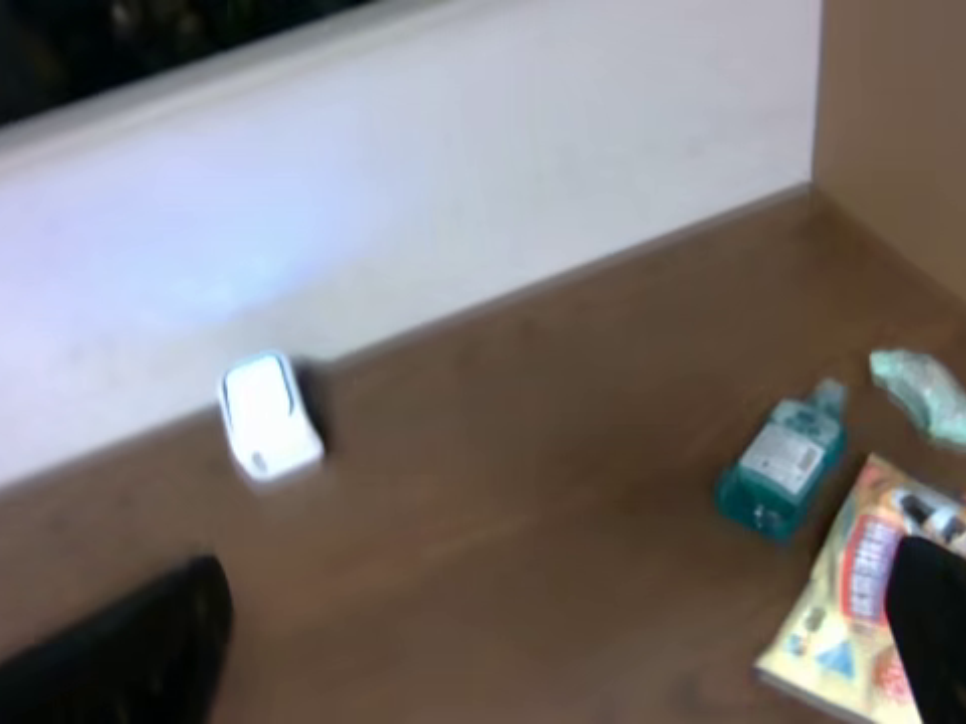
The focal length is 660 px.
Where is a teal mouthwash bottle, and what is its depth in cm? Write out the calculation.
Position in the image: (787, 459)
Endpoints: (758, 435), (824, 473)
Size in the image = sqrt((824 - 758)**2 + (473 - 435)**2) = 76 px
Actual size ~ 6.8 cm
Distance from the camera = focal length * actual size / size in the image = 660 * 6.8 / 76 = 59.1 cm
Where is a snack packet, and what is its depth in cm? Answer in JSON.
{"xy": [828, 660], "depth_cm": 51.3}
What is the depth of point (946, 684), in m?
0.083
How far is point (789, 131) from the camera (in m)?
0.873
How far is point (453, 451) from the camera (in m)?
0.742
